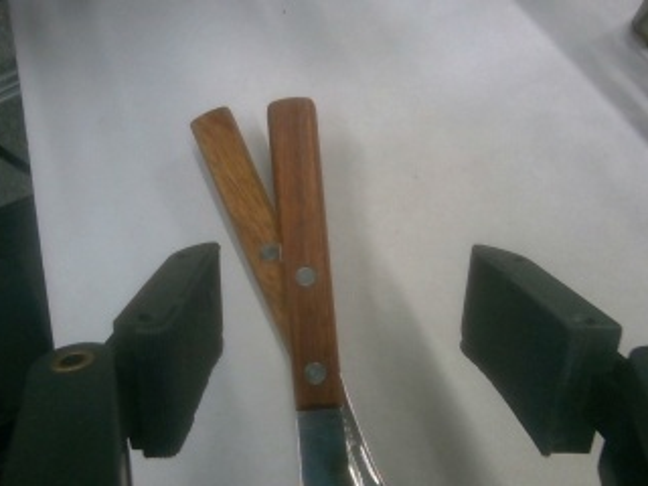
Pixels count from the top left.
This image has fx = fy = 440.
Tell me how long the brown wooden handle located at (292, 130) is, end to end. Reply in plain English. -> Around 9.5cm, longest side.
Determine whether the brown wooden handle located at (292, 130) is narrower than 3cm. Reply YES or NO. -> YES
